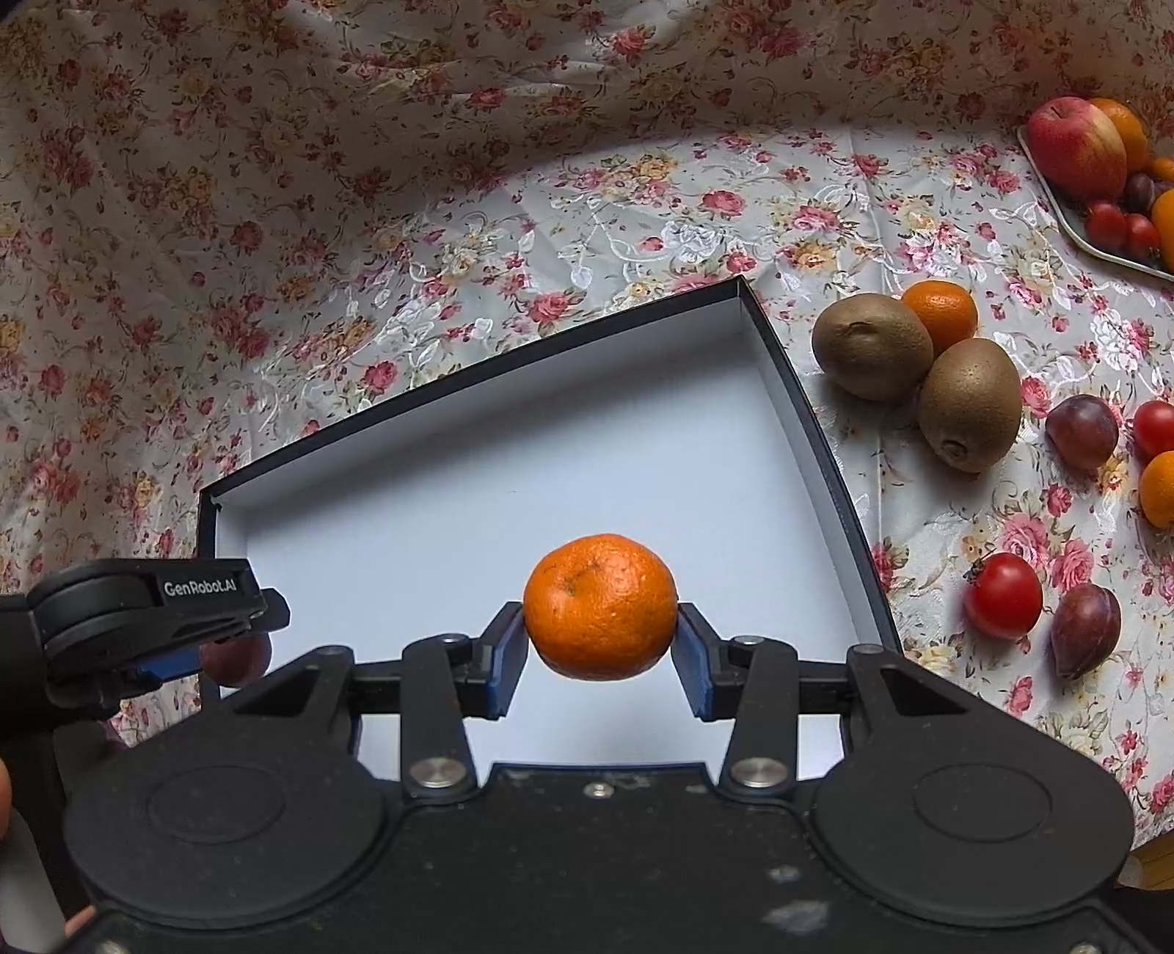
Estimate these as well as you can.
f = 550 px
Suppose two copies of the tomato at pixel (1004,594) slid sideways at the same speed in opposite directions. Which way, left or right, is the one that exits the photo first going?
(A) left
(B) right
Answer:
(B)
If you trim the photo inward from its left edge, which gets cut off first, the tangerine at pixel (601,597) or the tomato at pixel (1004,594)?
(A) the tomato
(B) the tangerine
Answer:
(B)
